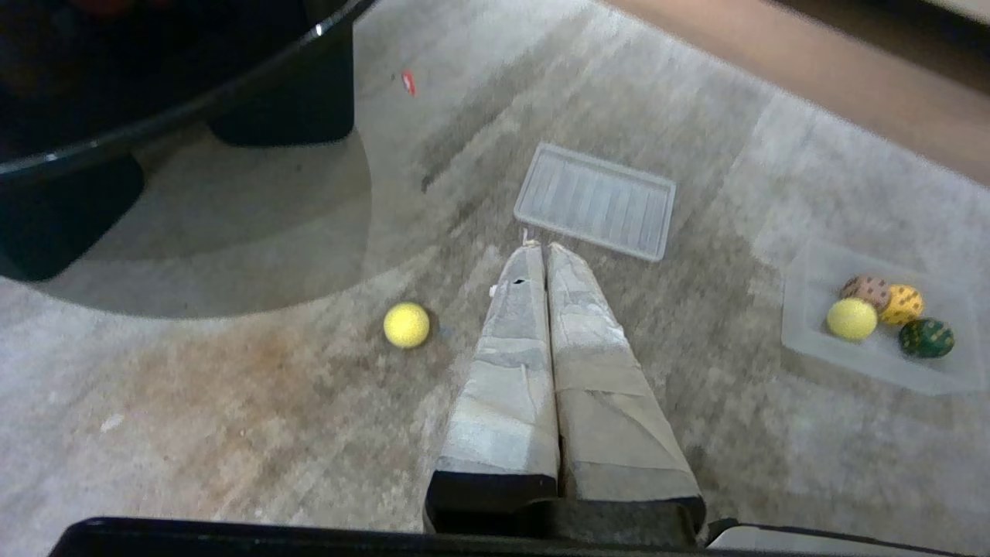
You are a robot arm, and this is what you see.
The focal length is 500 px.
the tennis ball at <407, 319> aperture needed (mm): 65
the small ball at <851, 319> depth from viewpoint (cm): 78.7
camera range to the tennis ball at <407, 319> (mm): 724
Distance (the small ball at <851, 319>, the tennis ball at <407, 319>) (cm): 69.3
